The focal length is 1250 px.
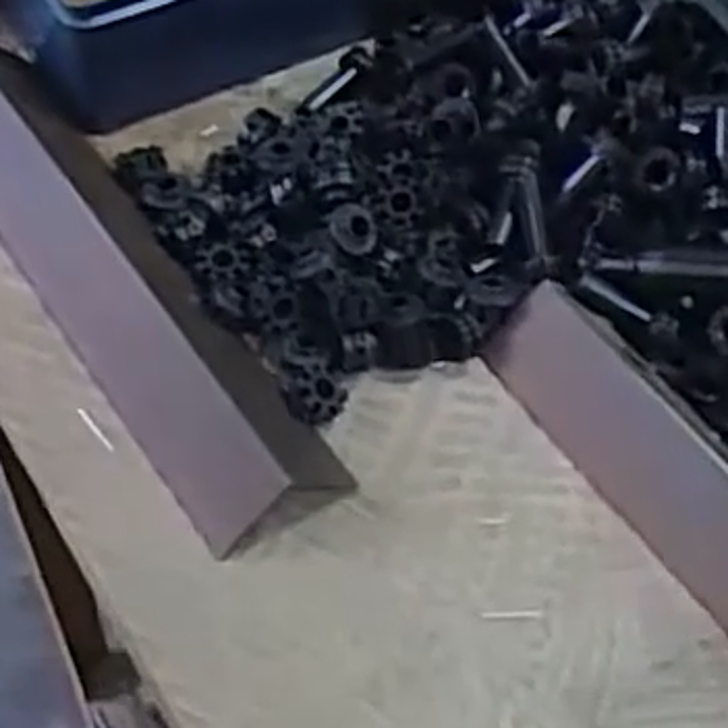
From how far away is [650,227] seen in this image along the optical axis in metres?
0.45

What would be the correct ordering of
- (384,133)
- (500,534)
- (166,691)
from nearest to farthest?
(166,691) → (500,534) → (384,133)

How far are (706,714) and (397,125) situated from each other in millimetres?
248

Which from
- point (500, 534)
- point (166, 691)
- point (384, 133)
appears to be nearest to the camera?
point (166, 691)

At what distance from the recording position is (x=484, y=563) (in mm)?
395

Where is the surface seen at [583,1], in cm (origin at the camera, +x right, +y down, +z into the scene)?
(8.6, -14.3, 48.8)

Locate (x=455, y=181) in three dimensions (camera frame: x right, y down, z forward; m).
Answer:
(0.034, -0.068, 0.464)

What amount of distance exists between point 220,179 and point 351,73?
0.08m

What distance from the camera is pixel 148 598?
38.0 centimetres

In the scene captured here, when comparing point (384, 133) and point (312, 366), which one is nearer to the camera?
point (312, 366)

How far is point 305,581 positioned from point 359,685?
0.04 m

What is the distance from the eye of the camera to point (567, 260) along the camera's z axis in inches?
17.41

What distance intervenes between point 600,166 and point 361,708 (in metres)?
0.21

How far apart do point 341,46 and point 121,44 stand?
95 millimetres

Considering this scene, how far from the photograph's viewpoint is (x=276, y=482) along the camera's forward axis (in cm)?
38.0

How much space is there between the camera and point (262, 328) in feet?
1.41

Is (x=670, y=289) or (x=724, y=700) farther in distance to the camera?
(x=670, y=289)

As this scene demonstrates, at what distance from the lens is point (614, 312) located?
43.6cm

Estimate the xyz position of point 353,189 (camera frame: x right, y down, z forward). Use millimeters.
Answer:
(-4, -62, 442)

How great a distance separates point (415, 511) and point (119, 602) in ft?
0.32

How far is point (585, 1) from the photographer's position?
489mm

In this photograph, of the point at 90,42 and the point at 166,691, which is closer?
the point at 166,691

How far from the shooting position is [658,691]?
0.37 meters
